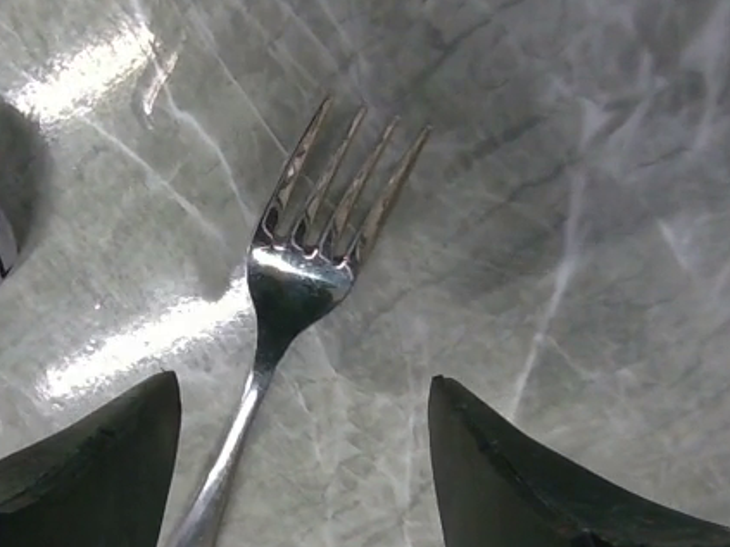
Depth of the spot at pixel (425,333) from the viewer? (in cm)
17.1 centimetres
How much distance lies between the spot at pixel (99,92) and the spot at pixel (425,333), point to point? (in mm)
93 millimetres
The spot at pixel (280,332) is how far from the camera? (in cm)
16.8 centimetres
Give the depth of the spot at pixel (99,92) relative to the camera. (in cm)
14.0 centimetres
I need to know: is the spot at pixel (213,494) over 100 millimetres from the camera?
yes
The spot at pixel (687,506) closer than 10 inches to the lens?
yes
